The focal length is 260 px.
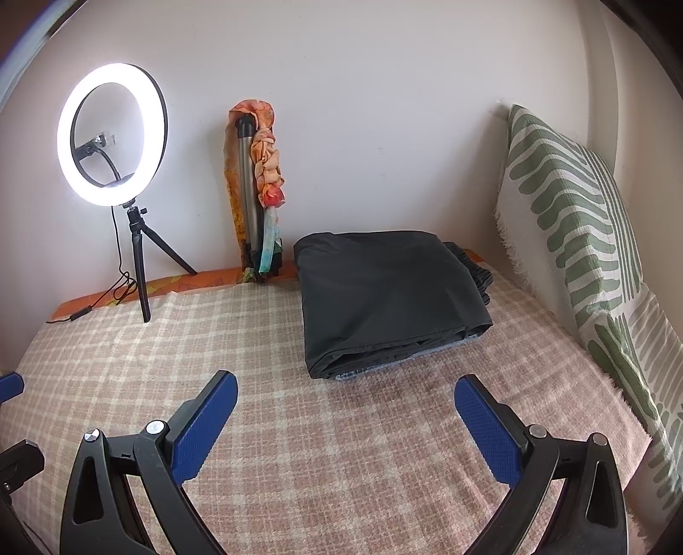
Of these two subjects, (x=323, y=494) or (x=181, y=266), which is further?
(x=181, y=266)

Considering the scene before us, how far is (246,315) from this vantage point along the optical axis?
0.38 meters

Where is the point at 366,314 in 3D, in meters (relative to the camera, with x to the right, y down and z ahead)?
(0.024, 0.025, 0.285)

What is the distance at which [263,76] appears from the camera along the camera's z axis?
334mm

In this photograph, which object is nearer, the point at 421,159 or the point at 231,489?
the point at 231,489

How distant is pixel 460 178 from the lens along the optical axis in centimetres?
53.2

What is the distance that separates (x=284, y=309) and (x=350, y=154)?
31.6 cm

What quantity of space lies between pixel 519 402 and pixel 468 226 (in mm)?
481

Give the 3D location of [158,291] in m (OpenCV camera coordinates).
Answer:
(-0.375, 0.001, 0.435)

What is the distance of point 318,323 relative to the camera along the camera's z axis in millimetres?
287

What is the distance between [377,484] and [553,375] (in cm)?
28.2

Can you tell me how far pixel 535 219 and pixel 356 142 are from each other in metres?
0.40

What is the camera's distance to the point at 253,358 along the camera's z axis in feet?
1.02

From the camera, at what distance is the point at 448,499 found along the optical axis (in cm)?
16.6

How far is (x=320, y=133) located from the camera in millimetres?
424

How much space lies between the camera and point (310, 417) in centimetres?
24.7

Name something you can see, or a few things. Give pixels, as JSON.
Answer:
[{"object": "green-patterned pillow", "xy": [576, 222]}]

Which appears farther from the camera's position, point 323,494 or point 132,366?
point 132,366
